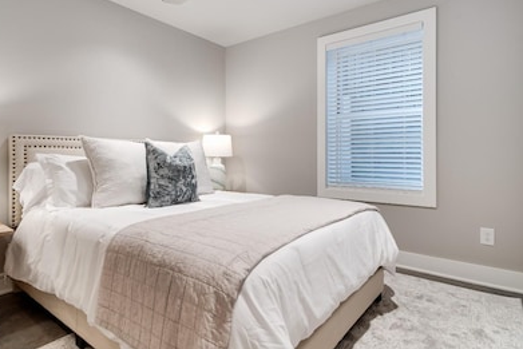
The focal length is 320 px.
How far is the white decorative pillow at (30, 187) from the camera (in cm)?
224.4
